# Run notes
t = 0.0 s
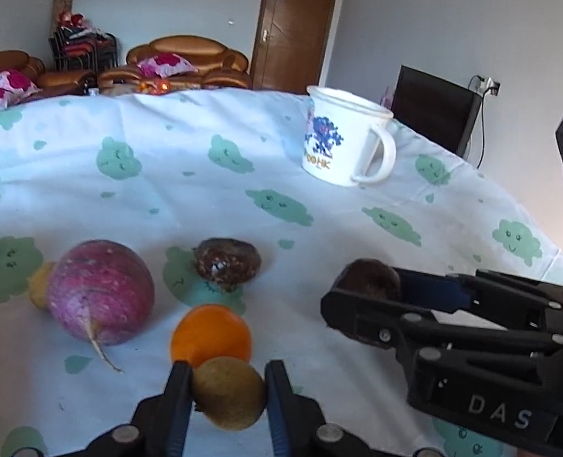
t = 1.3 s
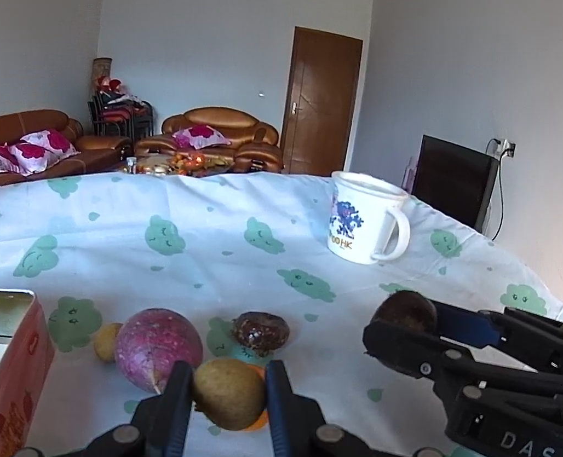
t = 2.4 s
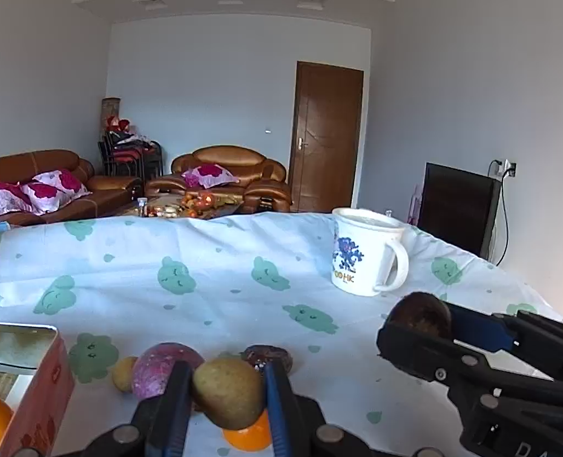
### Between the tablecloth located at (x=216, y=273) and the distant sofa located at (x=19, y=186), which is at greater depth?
the distant sofa

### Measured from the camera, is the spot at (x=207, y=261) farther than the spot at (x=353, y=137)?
no

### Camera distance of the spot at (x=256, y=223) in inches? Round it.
~19in

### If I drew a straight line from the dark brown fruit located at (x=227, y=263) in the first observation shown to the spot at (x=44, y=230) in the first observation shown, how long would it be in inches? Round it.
~6in

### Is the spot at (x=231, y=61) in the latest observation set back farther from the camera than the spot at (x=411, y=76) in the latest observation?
yes

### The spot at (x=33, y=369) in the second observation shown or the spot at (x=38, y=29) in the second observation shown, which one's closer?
the spot at (x=33, y=369) in the second observation shown

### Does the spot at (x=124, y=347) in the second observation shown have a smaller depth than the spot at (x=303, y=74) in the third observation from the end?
yes

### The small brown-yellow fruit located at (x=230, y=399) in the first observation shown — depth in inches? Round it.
~4in

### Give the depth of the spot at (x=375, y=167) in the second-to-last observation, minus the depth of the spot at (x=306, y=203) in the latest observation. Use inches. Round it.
-37in

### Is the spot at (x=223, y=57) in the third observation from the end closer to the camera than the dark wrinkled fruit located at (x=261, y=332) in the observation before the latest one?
no

